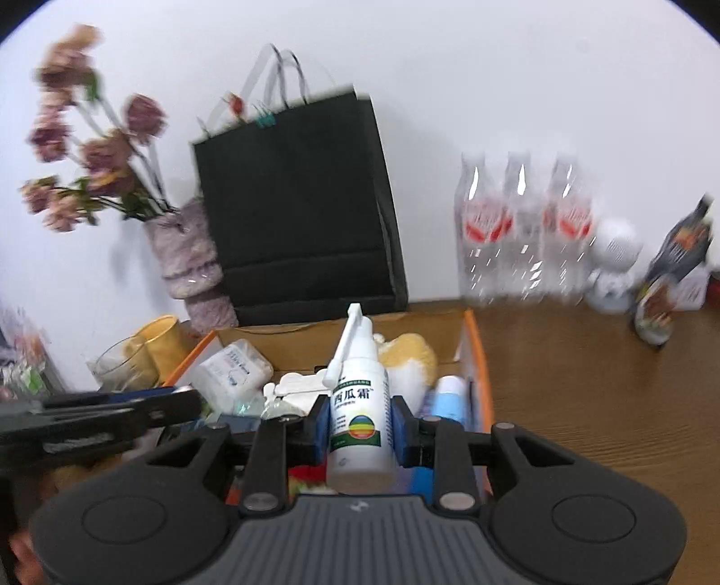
[request] The white spray bottle at column 359, row 419 is how far from the camera?
[reply] 118 mm
[request] What distance separates the surface at column 184, row 192 from the camera?
[reply] 531 mm
[request] Give me the depth of the surface at column 562, row 106.
[reply] 331 mm
[request] Depth estimate for the surface at column 291, row 236, please.
[reply] 420 mm
[request] Give me the direct distance from the white spray bottle at column 359, row 419 to the surface at column 524, row 504.
[reply] 74 mm
